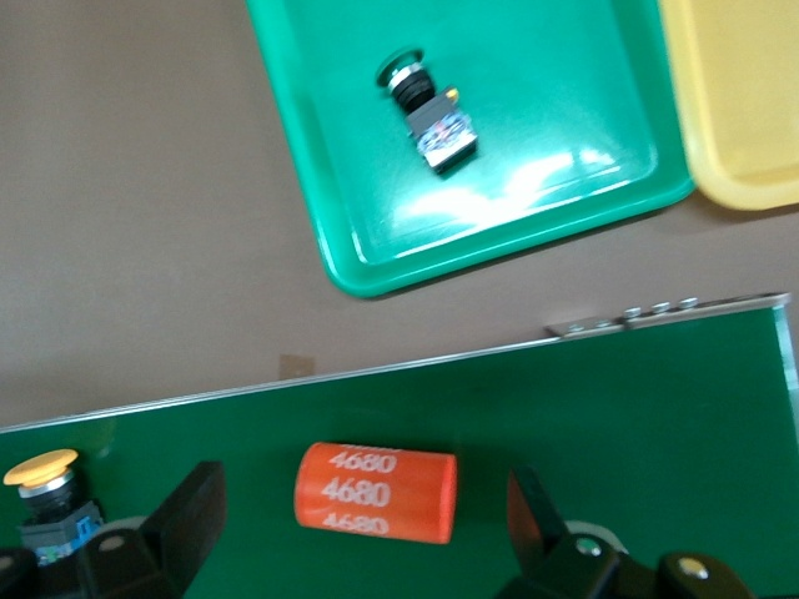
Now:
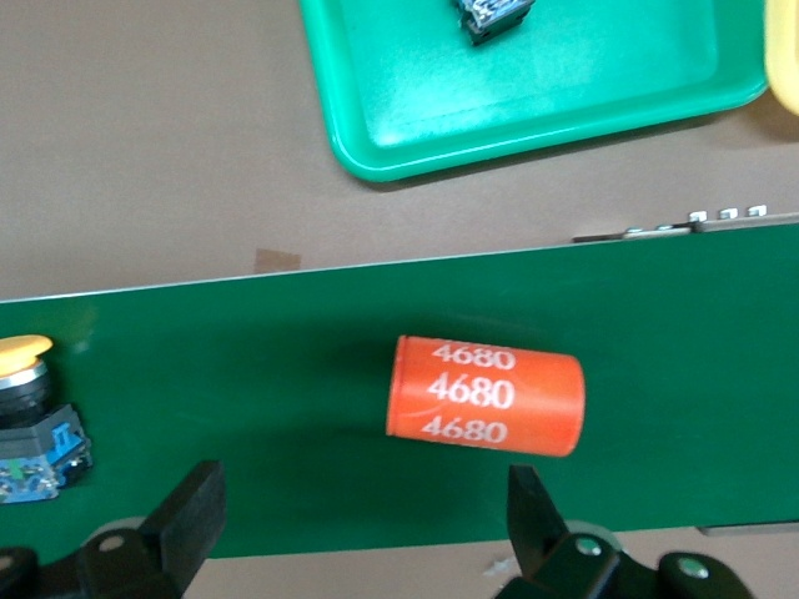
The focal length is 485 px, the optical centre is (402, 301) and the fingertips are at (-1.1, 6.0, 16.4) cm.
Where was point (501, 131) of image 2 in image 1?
[466, 244]
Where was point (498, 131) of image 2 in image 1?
[464, 245]
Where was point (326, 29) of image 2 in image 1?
[315, 178]
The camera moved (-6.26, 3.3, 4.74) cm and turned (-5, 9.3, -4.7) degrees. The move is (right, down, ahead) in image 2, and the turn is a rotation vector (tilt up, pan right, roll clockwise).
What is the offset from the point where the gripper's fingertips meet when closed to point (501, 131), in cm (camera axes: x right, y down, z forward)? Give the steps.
In image 1: (466, 244)
Lens distortion: small
Without the rotation = (466, 244) rotated by (5, -9.3, 4.7) degrees = (393, 203)
Parallax in x = 393 - 501 = -108 px
Pixels from centre = 393 - 402 = -9 px
Depth = (focal length · move right - pixels from centre · move ahead) / parallax = (485 · (-6.26) - (-9) · 4.74) / (-108) = (-3036.1 - (-42.66)) / (-108) = -2993.44 / (-108) = 27.7 cm
Right of the camera = (x - centre x) · depth / focal length = (501 - 402) · 27.7 / 485 = 5.7 cm
Down from the camera = (y - centre y) · depth / focal length = (131 - 301) · 27.7 / 485 = -9.7 cm
From the fingertips = (right, down, depth) - fingertips = (5.7, -9.7, 27.7) - (-1.1, 6.0, 16.4) = (6.8, -15.7, 11.3) cm
Would closing now pinch that exact spot? no
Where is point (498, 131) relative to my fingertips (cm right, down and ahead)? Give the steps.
In image 1: (464, 245)
Lens distortion: small
Without the rotation = (464, 245) rotated by (5, -9.3, 4.7) degrees = (391, 204)
Parallax in x = 391 - 498 = -107 px
Pixels from centre = 391 - 402 = -11 px
Depth = (focal length · move right - pixels from centre · move ahead) / parallax = (485 · (-6.26) - (-11) · 4.74) / (-107) = (-3036.1 - (-52.14)) / (-107) = -2983.96 / (-107) = 27.9 cm
Right of the camera = (x - centre x) · depth / focal length = (498 - 402) · 27.9 / 485 = 5.5 cm
Down from the camera = (y - centre y) · depth / focal length = (131 - 301) · 27.9 / 485 = -9.8 cm
From the fingertips = (right, down, depth) - fingertips = (5.5, -9.8, 27.9) - (-1.1, 6.0, 16.4) = (6.6, -15.8, 11.5) cm
Would closing now pinch that exact spot? no
